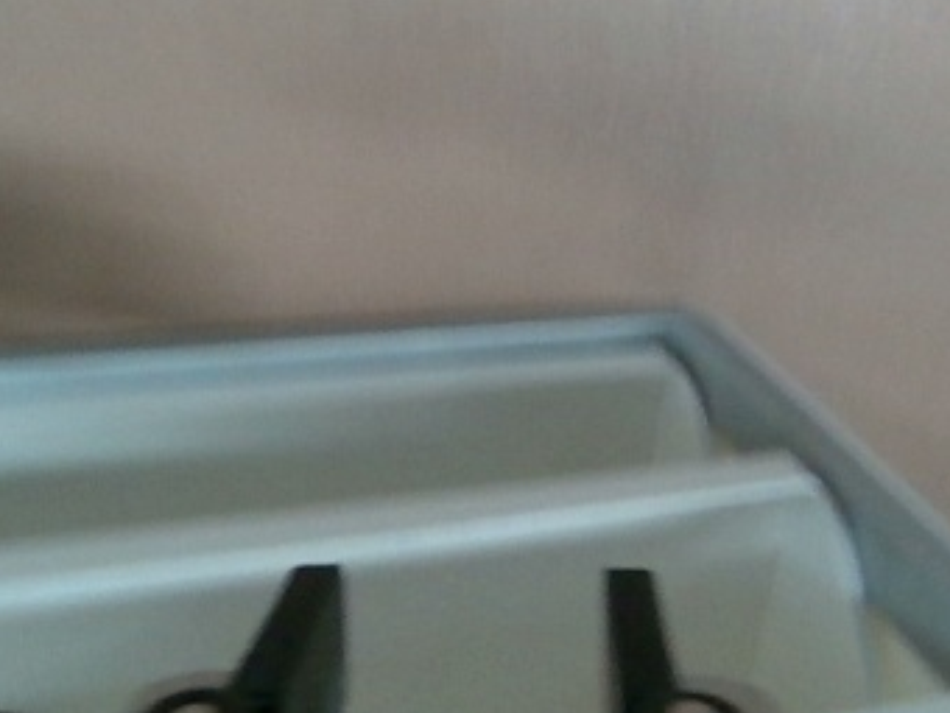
<question>Work out how much the end effector should move sideways and vertically to point at the white drawer lip at <336, 541>. No need to be exact. Spell it out.</question>
<answer>Left twenty-nine millimetres, then up five millimetres.</answer>
<question>How much does the wrist need to advance for the fingertips to be even with the white drawer lip at <336, 541>? No need to be exact. Spell it out.</question>
<answer>Forty-three millimetres.</answer>
